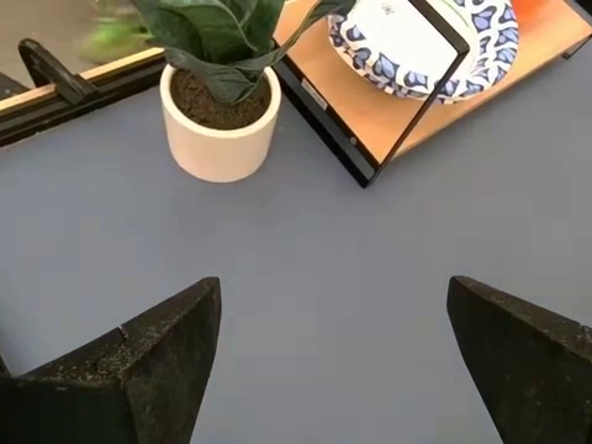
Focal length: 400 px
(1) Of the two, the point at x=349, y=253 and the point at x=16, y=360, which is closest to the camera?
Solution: The point at x=16, y=360
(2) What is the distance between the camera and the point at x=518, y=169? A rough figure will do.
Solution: 0.47 m
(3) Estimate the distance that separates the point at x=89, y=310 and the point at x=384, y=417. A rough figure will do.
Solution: 0.25 m
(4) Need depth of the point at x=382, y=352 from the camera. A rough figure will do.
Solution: 0.35 m
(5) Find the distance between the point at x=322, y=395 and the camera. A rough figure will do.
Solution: 0.32 m
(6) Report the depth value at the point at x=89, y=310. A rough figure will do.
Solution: 0.31 m
